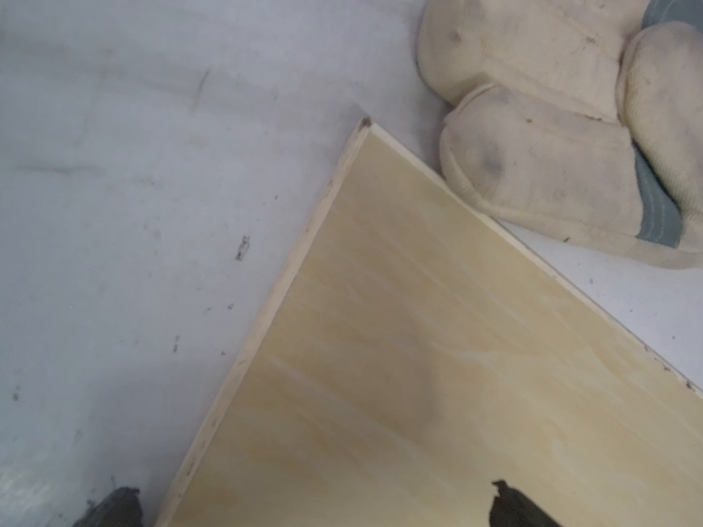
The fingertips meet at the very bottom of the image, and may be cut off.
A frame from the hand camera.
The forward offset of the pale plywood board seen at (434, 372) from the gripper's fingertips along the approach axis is 37 millimeters.
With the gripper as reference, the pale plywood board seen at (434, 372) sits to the right.
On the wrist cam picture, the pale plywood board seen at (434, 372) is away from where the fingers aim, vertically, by 15 millimeters up.
